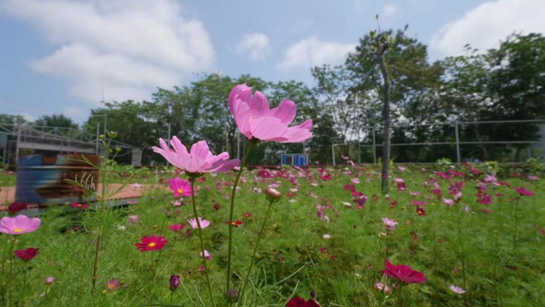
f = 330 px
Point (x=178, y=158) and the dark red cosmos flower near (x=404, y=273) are 357 millimeters apart.
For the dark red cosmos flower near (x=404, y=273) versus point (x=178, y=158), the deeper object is the dark red cosmos flower near (x=404, y=273).
